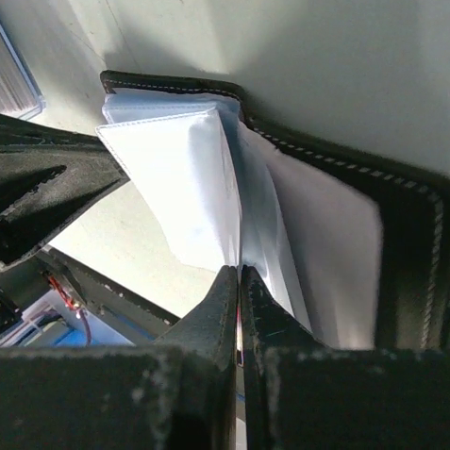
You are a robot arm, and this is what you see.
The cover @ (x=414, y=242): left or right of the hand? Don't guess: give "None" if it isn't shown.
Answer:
Right.
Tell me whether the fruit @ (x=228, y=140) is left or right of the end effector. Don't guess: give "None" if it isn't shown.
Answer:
None
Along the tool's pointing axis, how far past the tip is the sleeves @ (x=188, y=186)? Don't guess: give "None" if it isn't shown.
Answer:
0.035m.
